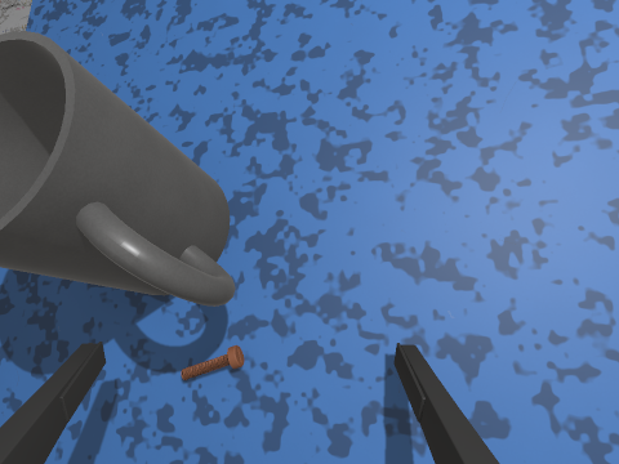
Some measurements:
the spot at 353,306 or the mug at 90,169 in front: The mug at 90,169
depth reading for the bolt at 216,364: 16.0 centimetres
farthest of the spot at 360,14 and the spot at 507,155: The spot at 360,14
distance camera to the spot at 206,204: 16.3 centimetres
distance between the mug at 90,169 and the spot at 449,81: 15.8 centimetres
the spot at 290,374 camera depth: 15.9 centimetres
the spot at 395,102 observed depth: 18.3 centimetres
